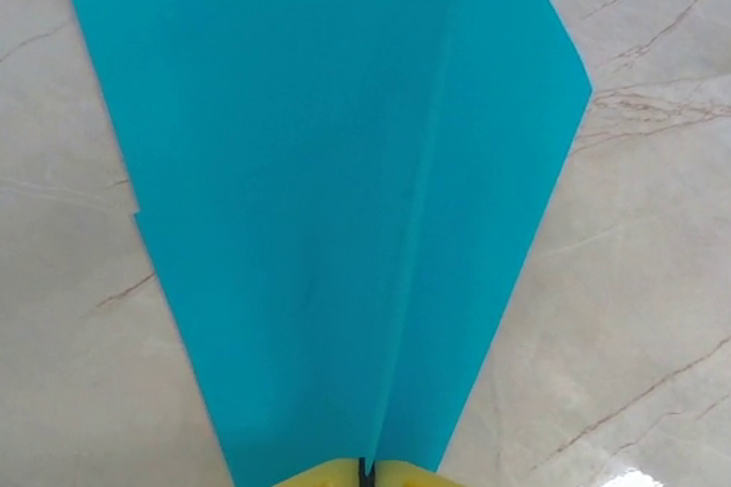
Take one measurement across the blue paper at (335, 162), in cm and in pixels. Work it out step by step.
True size ~ 9.5 cm
Edges: (139, 221), (587, 87)
Apparent size = sqrt((587 - 139)**2 + (221 - 87)**2) = 468 px
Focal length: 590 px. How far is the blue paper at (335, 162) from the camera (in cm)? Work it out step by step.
Distance from the camera = focal length * true size / apparent size = 590 * 9.5 / 468 = 12.0 cm
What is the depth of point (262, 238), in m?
0.10
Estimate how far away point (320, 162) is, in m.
0.11
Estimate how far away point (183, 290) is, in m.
0.10
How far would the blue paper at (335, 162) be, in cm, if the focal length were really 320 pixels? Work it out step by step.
Distance from the camera = focal length * true size / apparent size = 320 * 9.5 / 468 = 6.5 cm
